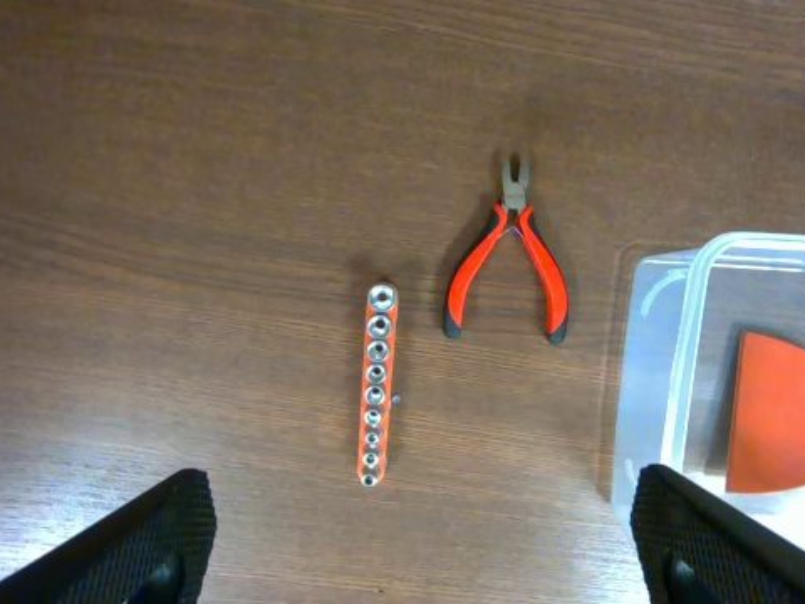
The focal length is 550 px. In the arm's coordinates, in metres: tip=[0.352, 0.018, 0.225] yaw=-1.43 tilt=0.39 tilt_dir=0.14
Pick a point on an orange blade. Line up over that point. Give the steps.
Orange blade: at (789, 383)
Spot straight below the gripper: (425, 334)
Error right in the picture ≈ 0.219 m
Error up in the picture ≈ -0.026 m
Picture right, in the arm's axes = (cos(yaw), sin(yaw)) = (cos(-1.43), sin(-1.43)) = (0.140, -0.990)
Picture up, in the arm's axes = (-sin(yaw), cos(yaw)) = (0.990, 0.140)
Move = error right × picture right + error up × picture up = 0.219 × (0.140, -0.990) + (-0.026) × (0.990, 0.140) = (0.005, -0.220) m
Target = tip + move = (0.352, 0.018) + (0.005, -0.220) = (0.357, -0.202) m
Length of the move = √(0.005² + (-0.220)²) = 0.220 m
Lined up to begin with (within 0.02 m)? 0.220 ≥ 0.02, so no
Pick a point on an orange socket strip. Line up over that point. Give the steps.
Orange socket strip: at (383, 309)
Spot straight below the gripper: (425, 334)
Error right in the picture ≈ -0.024 m
Error up in the picture ≈ 0.017 m
Picture right, in the arm's axes = (cos(yaw), sin(yaw)) = (cos(-1.43), sin(-1.43)) = (0.140, -0.990)
Picture up, in the arm's axes = (-sin(yaw), cos(yaw)) = (0.990, 0.140)
Move = error right × picture right + error up × picture up = -0.024 × (0.140, -0.990) + 0.017 × (0.990, 0.140) = (0.013, 0.026) m
Target = tip + move = (0.352, 0.018) + (0.013, 0.026) = (0.365, 0.044) m
Length of the move = √(0.013² + 0.026²) = 0.029 m
Lined up to begin with (within 0.02 m)? 0.029 ≥ 0.02, so no
